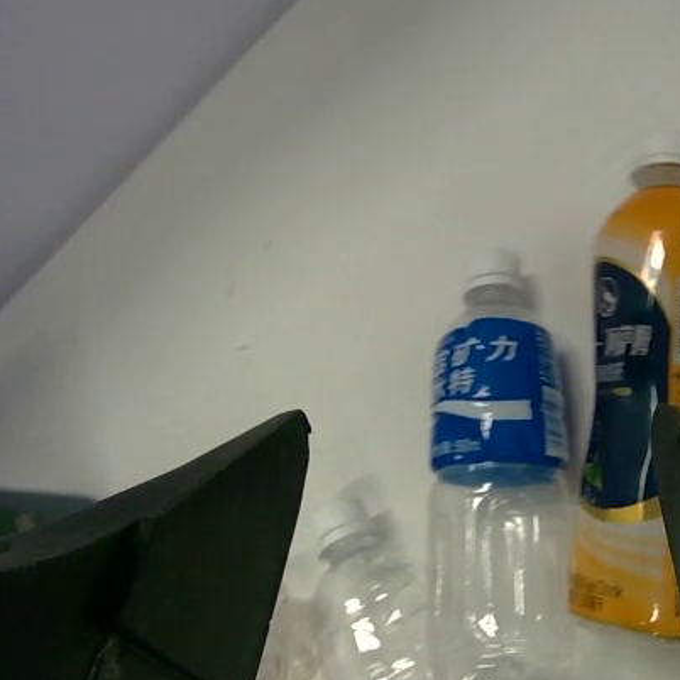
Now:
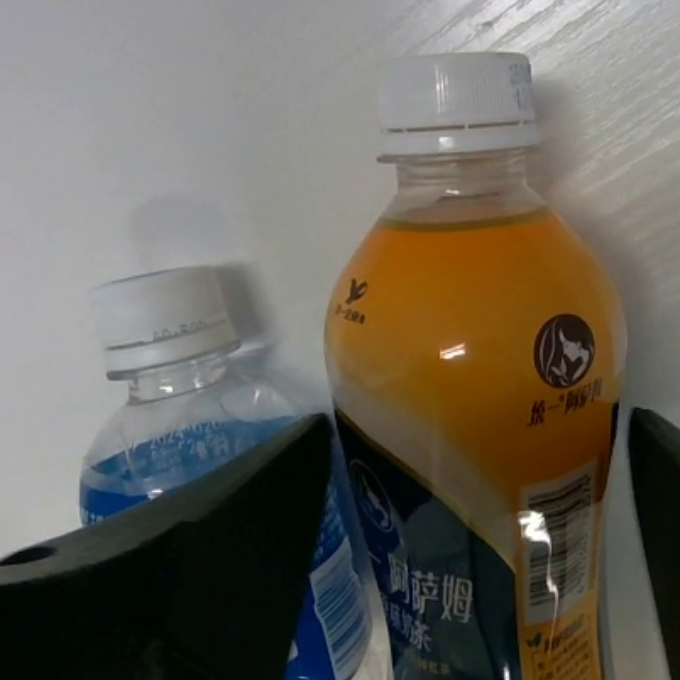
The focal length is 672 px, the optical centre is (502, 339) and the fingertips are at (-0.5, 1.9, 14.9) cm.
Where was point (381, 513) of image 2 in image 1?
[609, 303]
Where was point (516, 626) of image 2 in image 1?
[669, 361]
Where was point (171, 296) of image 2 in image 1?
[502, 260]
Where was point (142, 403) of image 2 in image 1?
[479, 303]
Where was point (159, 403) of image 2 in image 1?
[487, 304]
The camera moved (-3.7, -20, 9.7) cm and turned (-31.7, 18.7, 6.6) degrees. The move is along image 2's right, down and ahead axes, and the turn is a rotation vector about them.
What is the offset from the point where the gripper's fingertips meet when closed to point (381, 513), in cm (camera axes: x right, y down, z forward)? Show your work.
Match in image 1: (609, 303)
Lens distortion: small
Corrected for the turn = (609, 303) rotated by (31.7, -18.7, -6.6) degrees = (349, -133)
Parallax in y = -133 - 513 = -646 px
Pixels from centre = -133 - 339 = -472 px
Depth = (focal length · move down - pixels from centre · move ahead) / parallax = (672 · (-20) - (-472) · 9.7) / (-646) = (-13440 - (-4578.4)) / (-646) = -8861.6 / (-646) = 13.7 cm
Right of the camera = (x - centre x) · depth / focal length = (381 - 502) · 13.7 / 672 = -2.5 cm
Down from the camera = (y - centre y) · depth / focal length = (513 - 339) · 13.7 / 672 = 3.5 cm
Offset = (right, down, depth) - fingertips = (-2.5, 3.5, 13.7) - (-0.5, 1.9, 14.9) = (-2.0, 1.6, -1.2) cm
If I closed now, would that point be between the fingertips? yes
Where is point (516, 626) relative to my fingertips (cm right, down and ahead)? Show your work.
Match in image 1: (669, 361)
Lens distortion: small
Corrected for the turn = (669, 361) rotated by (31.7, -18.7, -6.6) degrees = (426, -53)
Parallax in y = -53 - 626 = -679 px
Pixels from centre = -53 - 339 = -392 px
Depth = (focal length · move down - pixels from centre · move ahead) / parallax = (672 · (-20) - (-392) · 9.7) / (-679) = (-13440 - (-3802.4)) / (-679) = -9637.6 / (-679) = 14.2 cm
Right of the camera = (x - centre x) · depth / focal length = (516 - 502) · 14.2 / 672 = 0.3 cm
Down from the camera = (y - centre y) · depth / focal length = (626 - 339) · 14.2 / 672 = 6.1 cm
Offset = (right, down, depth) - fingertips = (0.3, 6.1, 14.2) - (-0.5, 1.9, 14.9) = (0.8, 4.2, -0.7) cm
If I closed now, would that point be between the fingertips? no
